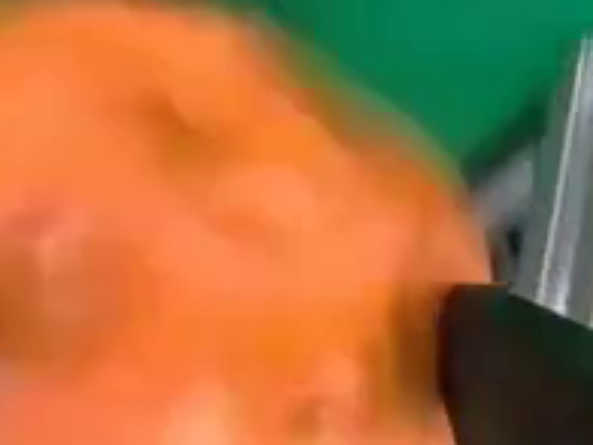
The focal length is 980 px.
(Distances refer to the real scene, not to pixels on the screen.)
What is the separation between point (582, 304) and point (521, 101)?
0.121 ft

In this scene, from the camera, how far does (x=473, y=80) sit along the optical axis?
0.174 m

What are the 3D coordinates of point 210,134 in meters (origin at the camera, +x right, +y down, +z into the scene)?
(-0.009, -0.009, 0.100)

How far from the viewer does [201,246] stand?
100 mm

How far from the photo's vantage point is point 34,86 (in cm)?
9.9

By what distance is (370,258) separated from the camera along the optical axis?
4.11 inches

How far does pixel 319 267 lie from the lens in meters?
0.103

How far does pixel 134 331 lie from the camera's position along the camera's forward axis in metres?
0.102

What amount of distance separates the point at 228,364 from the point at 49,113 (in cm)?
3.2

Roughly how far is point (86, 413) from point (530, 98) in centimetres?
11.1

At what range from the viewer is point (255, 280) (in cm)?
10.2

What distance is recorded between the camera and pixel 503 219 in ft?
0.666

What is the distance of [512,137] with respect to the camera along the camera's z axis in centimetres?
19.4

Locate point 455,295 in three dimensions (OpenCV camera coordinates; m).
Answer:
(0.016, 0.007, 0.110)

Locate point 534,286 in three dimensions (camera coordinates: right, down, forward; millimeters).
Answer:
(42, 11, 194)
